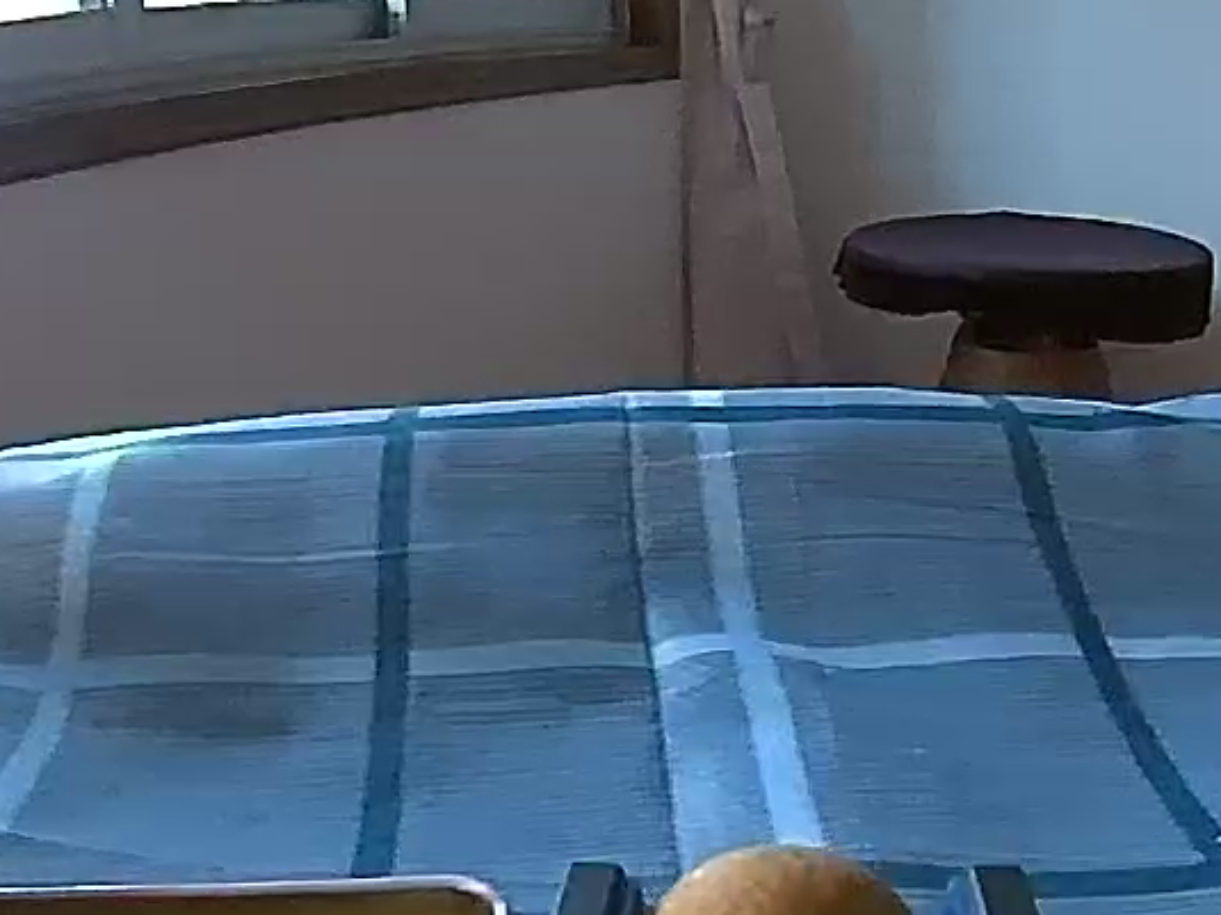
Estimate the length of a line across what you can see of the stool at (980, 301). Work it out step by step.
Actual size ≈ 58.7 cm
Endpoints: (843, 294), (1210, 314)
Size in pixels = √((1210 - 843)² + (314 - 294)²) = 368 px
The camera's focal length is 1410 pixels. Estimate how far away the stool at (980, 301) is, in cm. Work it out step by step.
Distance from the camera = focal length · actual size / size in pixels = 1410 · 58.7 / 368 = 224.9 cm
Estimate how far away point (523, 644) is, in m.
0.400
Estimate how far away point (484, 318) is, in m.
2.002
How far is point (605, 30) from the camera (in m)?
2.309
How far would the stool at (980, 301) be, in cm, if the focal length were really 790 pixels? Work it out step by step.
Distance from the camera = focal length · actual size / size in pixels = 790 · 58.7 / 368 = 126.0 cm
